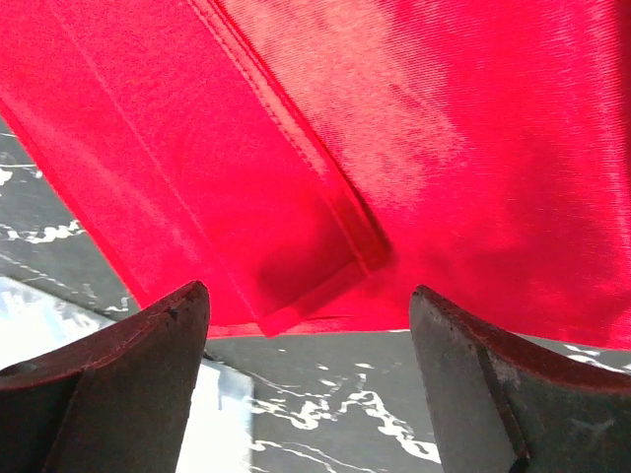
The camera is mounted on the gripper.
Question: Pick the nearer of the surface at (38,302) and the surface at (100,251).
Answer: The surface at (100,251).

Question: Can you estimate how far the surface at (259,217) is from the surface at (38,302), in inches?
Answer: 7.5 in.

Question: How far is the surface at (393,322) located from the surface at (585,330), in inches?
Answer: 2.8 in.

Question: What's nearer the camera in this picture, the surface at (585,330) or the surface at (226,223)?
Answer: The surface at (585,330).

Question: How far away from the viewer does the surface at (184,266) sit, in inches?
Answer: 8.2 in.

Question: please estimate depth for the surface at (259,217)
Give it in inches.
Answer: 6.8 in.

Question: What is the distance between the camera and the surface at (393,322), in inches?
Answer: 7.1 in.

